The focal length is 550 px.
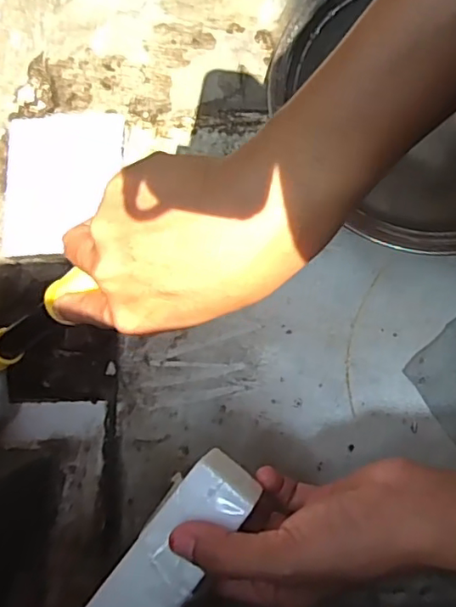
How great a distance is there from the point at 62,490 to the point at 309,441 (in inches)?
7.18

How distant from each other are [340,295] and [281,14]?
0.253 m

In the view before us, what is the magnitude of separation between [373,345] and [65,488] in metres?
0.247

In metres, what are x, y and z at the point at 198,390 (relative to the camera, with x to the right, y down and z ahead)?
(-0.016, 0.062, 0.441)

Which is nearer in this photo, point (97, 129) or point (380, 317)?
point (380, 317)

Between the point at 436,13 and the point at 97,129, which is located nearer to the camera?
the point at 436,13

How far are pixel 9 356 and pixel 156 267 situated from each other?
0.697 feet

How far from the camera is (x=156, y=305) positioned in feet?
0.818

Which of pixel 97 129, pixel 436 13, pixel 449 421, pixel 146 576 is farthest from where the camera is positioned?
pixel 97 129

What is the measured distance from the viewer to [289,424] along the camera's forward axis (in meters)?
0.425

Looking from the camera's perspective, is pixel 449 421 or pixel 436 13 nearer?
pixel 436 13

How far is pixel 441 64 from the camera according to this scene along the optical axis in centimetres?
17.8

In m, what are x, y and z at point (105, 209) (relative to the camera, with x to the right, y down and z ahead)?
(-0.048, -0.042, 0.243)

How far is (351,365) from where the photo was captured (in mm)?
418

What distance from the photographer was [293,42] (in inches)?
14.76

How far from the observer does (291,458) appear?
0.424 metres

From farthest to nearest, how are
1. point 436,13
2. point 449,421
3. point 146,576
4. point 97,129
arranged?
point 97,129, point 449,421, point 146,576, point 436,13

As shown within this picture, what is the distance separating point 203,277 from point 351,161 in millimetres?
78

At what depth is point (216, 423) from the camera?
43.6cm

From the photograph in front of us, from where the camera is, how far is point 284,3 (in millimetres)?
452

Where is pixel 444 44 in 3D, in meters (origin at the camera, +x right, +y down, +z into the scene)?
(0.078, -0.093, 0.175)

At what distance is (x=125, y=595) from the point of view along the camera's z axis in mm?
301

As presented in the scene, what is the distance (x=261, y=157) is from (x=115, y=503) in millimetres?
321
